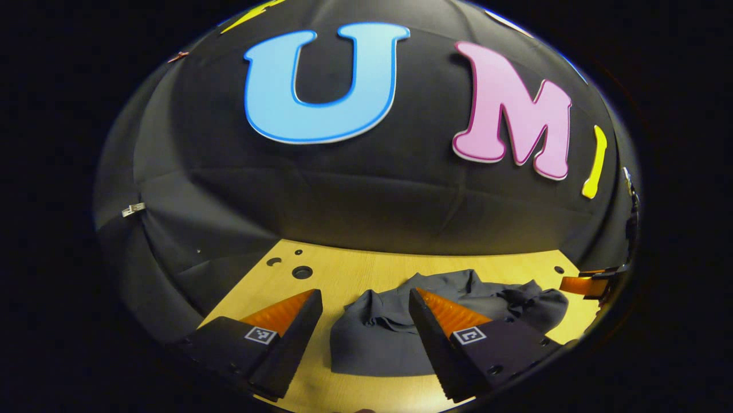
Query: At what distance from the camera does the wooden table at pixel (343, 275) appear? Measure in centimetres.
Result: 41.6
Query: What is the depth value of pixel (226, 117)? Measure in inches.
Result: 10.8
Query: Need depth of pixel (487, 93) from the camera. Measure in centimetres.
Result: 21.1
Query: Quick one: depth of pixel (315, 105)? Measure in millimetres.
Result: 263
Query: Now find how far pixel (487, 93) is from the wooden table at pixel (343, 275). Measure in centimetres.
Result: 54.1
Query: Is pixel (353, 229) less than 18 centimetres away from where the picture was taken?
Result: nope
